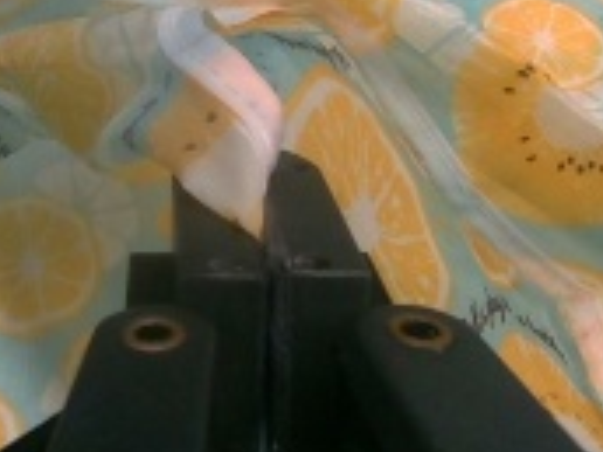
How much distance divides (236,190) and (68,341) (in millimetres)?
153

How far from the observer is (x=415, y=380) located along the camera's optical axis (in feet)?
0.22

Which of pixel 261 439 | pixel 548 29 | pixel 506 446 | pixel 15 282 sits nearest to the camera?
pixel 506 446

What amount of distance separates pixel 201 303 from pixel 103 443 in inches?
0.99

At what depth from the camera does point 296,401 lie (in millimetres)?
82

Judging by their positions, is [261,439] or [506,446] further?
[261,439]

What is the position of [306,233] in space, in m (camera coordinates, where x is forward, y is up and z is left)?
(0.088, -0.001, 0.000)

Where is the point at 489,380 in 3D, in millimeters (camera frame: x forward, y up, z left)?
(69, -13, -15)

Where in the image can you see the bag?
[566, 99]

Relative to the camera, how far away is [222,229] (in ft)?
0.30

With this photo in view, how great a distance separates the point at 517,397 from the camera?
0.07 meters

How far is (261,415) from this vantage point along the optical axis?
0.09 metres

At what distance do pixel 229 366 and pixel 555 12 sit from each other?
297 millimetres

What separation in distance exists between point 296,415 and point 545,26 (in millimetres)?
289

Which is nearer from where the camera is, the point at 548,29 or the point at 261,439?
the point at 261,439

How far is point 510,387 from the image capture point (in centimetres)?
6.8

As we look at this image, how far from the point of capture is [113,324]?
7.3cm

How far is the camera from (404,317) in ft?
0.26
